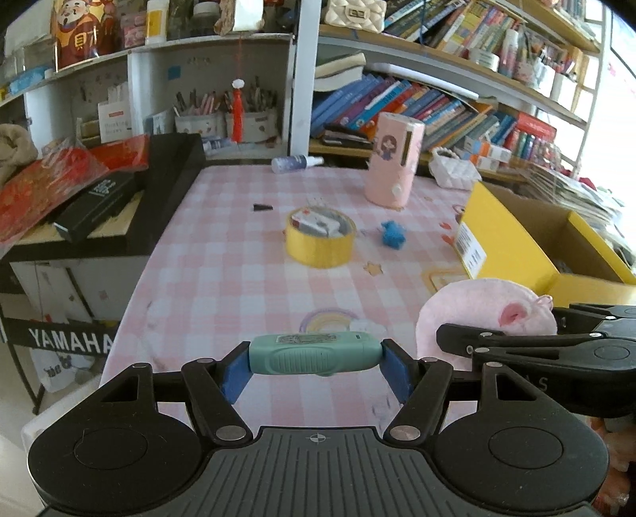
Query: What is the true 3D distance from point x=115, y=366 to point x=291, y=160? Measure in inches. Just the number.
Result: 19.9
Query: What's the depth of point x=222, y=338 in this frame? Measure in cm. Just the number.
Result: 27.2
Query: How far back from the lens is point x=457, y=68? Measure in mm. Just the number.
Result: 569
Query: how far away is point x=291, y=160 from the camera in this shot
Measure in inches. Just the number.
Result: 23.1
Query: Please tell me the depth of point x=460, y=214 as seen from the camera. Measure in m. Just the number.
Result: 0.541
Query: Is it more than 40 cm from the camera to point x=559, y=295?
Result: no
